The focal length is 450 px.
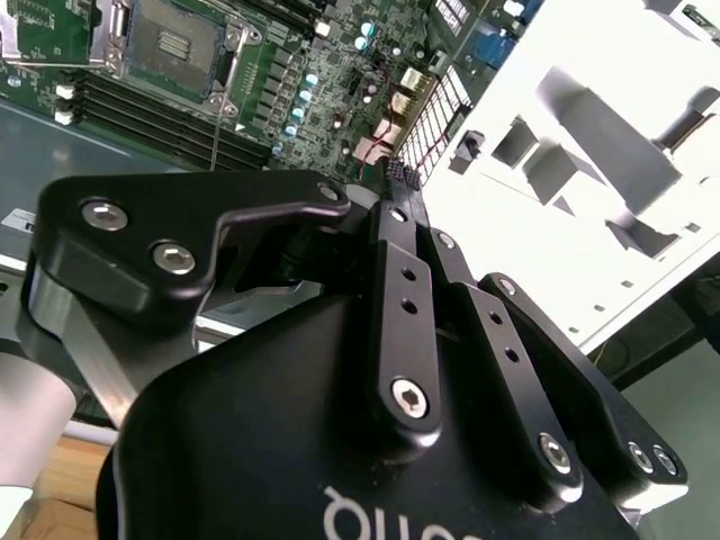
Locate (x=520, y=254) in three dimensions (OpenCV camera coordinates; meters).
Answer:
(0.160, -0.013, 0.437)

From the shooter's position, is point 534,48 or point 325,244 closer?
point 325,244

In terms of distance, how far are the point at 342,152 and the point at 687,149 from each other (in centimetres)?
27.0

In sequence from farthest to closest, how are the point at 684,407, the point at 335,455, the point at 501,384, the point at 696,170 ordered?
the point at 684,407 > the point at 696,170 > the point at 501,384 > the point at 335,455

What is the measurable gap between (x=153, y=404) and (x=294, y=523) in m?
0.024

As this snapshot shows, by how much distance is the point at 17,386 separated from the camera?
1.236 ft

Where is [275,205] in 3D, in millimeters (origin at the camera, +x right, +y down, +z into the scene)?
(-19, -14, 102)

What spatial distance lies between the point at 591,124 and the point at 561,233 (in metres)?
0.133

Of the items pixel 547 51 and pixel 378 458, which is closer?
pixel 378 458

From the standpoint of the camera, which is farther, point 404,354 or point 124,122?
point 124,122

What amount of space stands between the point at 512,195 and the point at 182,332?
36.5 cm

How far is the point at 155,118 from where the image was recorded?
1.081 ft

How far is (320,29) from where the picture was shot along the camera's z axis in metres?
0.274

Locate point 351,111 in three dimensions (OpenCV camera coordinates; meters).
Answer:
(-0.004, -0.114, 0.326)

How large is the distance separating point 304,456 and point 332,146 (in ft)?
1.008

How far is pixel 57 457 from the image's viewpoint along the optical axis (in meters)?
1.087

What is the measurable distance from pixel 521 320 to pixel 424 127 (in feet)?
0.573

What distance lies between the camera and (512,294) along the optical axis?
128mm

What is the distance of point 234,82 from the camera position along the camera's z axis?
12.32 inches

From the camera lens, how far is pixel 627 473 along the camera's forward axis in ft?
0.286

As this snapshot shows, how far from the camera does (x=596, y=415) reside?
98mm

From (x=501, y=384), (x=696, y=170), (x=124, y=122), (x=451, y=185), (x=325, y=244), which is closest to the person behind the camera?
(x=501, y=384)

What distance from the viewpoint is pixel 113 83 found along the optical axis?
1.026 feet
